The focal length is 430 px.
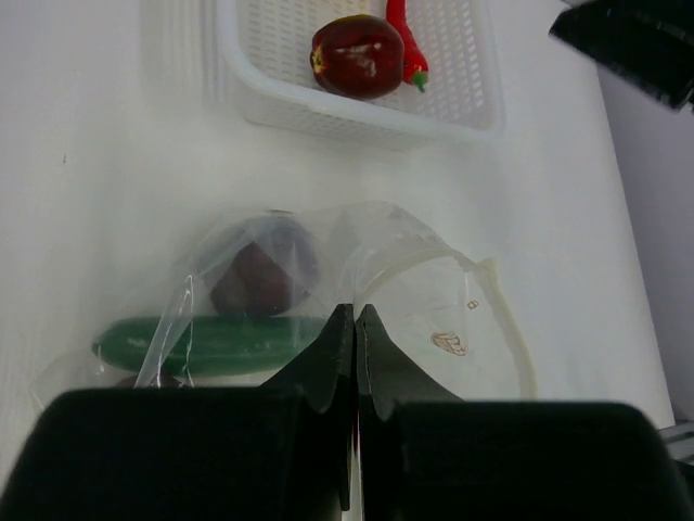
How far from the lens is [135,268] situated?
31.3cm

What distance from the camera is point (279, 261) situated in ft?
1.174

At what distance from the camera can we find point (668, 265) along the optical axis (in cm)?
64.2

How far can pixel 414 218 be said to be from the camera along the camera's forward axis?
1.477 ft

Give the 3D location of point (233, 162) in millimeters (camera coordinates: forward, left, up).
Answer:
(369, 104, 86)

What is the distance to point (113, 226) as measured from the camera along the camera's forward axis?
0.312m

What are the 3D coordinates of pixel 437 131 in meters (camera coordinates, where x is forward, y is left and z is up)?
(0.352, -0.071, 0.108)

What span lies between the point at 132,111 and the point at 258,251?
0.150 metres

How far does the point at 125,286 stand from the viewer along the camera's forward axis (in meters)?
0.308

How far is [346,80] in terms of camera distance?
0.385 m

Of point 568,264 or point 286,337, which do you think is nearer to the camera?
point 286,337

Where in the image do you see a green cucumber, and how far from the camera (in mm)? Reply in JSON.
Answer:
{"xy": [205, 345], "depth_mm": 288}

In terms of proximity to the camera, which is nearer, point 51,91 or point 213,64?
point 51,91

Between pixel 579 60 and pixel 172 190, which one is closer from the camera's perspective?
pixel 172 190

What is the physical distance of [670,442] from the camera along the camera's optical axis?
58.0cm

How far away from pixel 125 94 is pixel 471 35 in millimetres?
329

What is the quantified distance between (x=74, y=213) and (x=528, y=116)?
22.14 inches

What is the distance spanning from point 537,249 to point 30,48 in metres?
0.545
